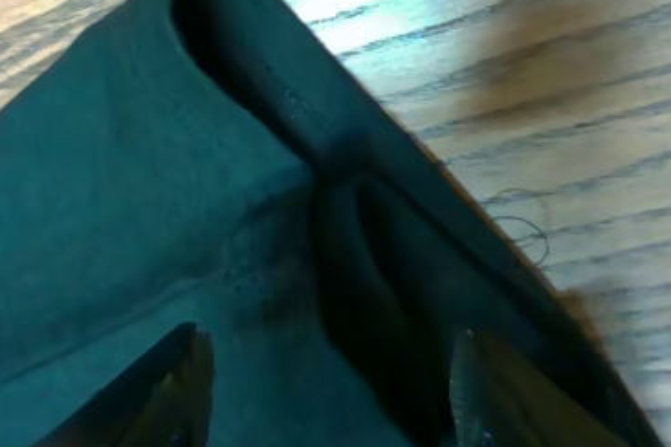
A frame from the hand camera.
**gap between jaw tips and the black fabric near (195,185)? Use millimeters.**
Looks like 63 millimeters.

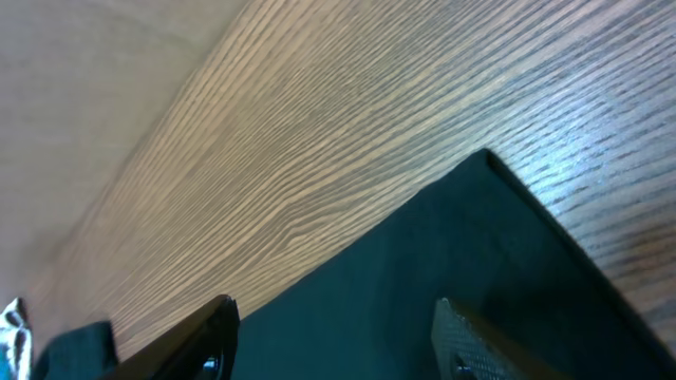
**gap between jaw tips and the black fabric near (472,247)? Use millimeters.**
Looks like 78 millimeters.

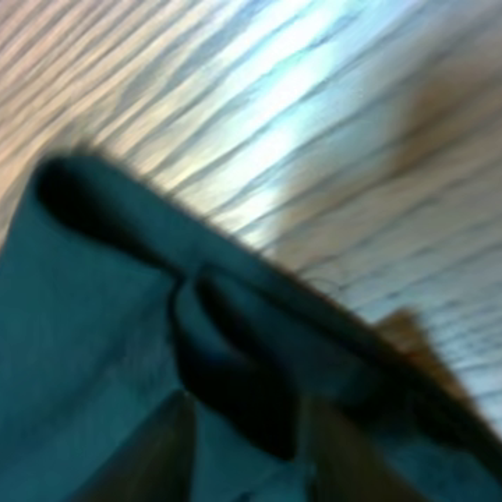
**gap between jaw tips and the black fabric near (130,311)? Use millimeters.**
Looks like 69 millimeters.

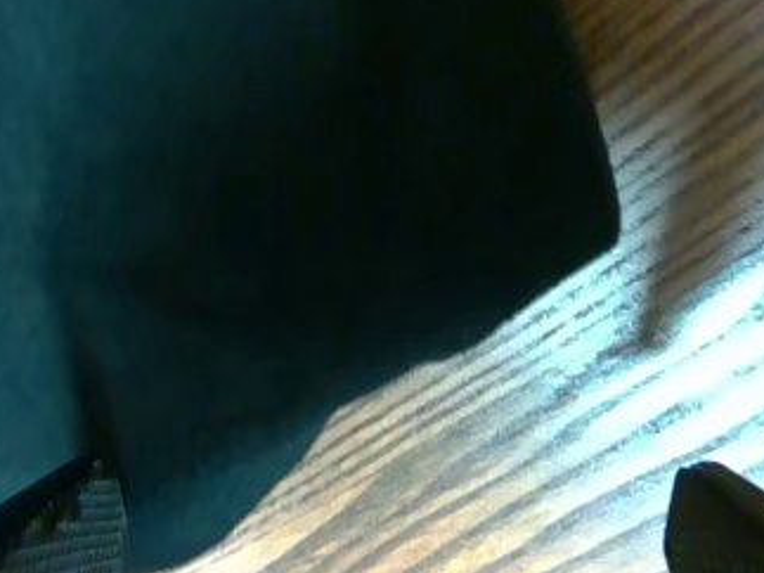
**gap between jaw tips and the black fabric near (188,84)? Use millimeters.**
Looks like 58 millimeters.

